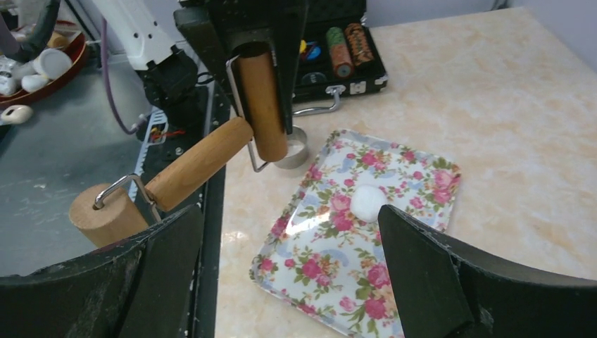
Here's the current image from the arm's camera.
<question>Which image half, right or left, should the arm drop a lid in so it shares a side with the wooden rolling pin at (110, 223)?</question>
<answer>left</answer>
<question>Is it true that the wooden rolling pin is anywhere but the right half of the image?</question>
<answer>yes</answer>
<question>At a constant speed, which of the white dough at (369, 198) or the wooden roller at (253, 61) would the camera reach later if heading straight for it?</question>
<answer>the white dough</answer>
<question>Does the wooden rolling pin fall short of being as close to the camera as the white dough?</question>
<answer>no</answer>
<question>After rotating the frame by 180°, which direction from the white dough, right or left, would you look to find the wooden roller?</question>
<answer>right</answer>
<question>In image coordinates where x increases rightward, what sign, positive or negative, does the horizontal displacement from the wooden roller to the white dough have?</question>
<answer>positive</answer>
